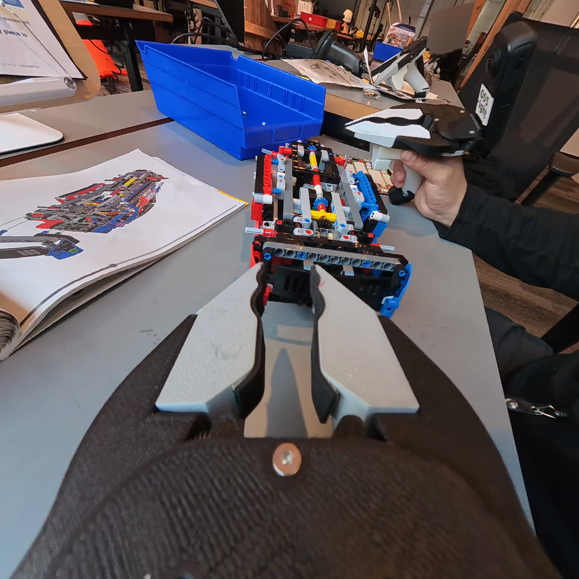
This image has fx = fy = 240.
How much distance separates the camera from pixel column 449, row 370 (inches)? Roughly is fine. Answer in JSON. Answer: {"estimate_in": 8}
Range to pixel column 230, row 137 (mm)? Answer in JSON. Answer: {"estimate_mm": 402}
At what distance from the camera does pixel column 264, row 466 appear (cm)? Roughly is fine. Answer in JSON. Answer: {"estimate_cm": 5}
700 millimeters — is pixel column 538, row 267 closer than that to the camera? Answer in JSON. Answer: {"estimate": true}
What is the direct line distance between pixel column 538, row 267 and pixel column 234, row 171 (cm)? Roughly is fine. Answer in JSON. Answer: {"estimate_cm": 46}
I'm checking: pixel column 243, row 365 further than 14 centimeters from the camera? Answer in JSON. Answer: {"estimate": false}
